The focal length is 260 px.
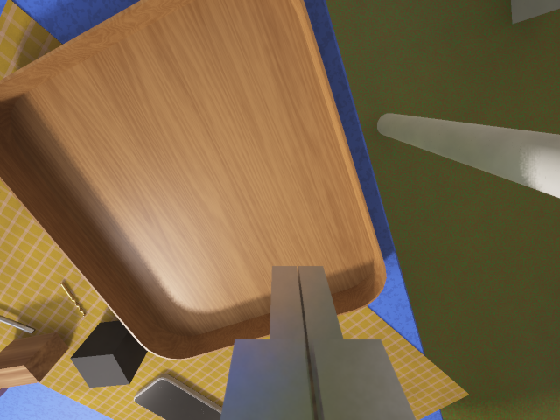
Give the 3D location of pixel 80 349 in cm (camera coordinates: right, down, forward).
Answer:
(-22.2, 15.5, 29.0)

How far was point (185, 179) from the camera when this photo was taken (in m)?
0.248

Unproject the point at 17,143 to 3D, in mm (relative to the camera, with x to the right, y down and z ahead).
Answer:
(-239, -61, 237)

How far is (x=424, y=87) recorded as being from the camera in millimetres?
1050

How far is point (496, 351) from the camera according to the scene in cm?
161.4

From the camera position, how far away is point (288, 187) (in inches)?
9.82

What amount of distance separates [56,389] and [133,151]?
1.290ft

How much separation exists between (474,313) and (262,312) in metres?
1.716

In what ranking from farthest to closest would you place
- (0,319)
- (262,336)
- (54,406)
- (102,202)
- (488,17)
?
(488,17) > (54,406) > (0,319) > (262,336) > (102,202)

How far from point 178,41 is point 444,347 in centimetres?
203.6

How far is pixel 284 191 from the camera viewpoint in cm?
25.1

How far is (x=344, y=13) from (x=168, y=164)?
41.17 inches

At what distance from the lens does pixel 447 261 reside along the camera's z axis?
1366mm

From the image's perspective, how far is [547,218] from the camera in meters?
1.262

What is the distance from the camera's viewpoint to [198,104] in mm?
222

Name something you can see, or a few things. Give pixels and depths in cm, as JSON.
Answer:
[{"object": "phone", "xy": [176, 401], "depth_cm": 37.1}, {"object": "block", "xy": [30, 359], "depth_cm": 29.9}, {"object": "tray", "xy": [191, 167], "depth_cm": 24.3}, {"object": "cube", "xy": [108, 356], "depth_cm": 27.9}]

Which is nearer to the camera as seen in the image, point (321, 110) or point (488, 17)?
point (321, 110)

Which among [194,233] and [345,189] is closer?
[345,189]
